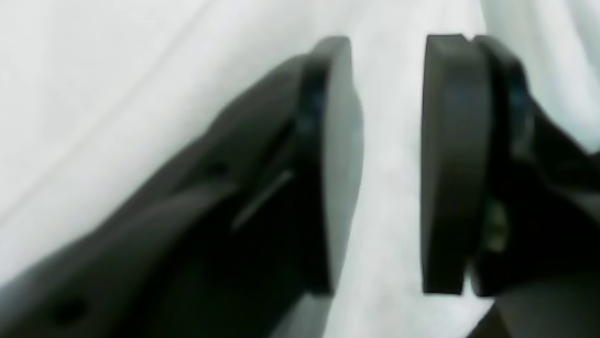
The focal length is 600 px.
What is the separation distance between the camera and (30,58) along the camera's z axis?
12.5cm

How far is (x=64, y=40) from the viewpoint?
5.03 inches

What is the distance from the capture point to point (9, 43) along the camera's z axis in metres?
0.124

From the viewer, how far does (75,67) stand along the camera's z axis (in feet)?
0.423

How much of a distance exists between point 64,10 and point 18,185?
0.116 feet

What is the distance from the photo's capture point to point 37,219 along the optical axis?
12.4cm

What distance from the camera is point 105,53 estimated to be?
0.131 m

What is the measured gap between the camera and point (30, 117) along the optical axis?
0.126 meters

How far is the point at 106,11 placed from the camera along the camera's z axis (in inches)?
5.17

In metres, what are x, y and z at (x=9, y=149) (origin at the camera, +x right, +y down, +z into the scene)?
(-0.053, -0.004, 0.124)

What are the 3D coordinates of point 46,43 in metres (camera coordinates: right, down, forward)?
(-0.048, -0.025, 0.127)

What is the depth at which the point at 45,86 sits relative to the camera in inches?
4.98

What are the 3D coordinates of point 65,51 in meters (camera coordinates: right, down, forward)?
(-0.045, -0.024, 0.128)
